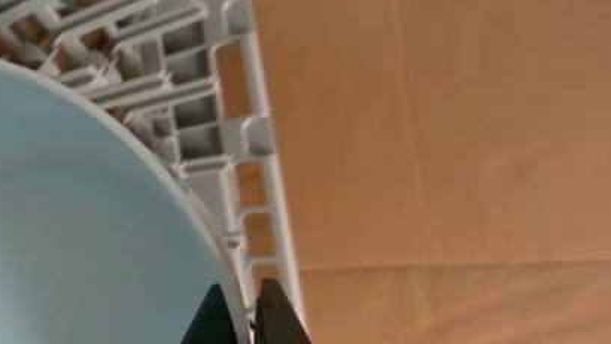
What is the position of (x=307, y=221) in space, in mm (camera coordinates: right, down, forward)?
(1, 55, 554)

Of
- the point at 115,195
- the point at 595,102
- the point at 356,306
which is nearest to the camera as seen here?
the point at 115,195

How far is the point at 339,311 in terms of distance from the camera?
0.549 m

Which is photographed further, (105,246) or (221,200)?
(221,200)

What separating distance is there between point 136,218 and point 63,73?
0.677 feet

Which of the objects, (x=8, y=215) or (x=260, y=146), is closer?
(x=8, y=215)

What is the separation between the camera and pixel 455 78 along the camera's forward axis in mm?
480

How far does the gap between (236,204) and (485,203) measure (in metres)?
0.244

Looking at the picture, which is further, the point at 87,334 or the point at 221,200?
the point at 221,200

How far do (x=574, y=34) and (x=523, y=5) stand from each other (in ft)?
0.158

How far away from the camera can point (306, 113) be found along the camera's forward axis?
54.3 centimetres

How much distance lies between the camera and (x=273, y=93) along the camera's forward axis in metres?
0.556

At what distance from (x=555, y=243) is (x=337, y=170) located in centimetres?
20.8

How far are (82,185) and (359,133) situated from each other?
16.52 inches

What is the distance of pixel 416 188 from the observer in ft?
1.656

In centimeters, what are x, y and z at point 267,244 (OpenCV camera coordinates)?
(-3.0, 5.6, 37.4)

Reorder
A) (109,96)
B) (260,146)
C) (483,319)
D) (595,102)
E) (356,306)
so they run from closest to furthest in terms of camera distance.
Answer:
1. (109,96)
2. (260,146)
3. (595,102)
4. (483,319)
5. (356,306)

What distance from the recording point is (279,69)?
1.804 ft

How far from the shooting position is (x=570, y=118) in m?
0.448

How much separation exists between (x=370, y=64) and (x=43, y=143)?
43.0 cm

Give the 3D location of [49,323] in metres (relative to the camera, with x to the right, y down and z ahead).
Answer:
(-0.071, 0.043, 0.128)

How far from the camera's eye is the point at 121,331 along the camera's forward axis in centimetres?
12.8

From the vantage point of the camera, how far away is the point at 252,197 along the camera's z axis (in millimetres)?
375
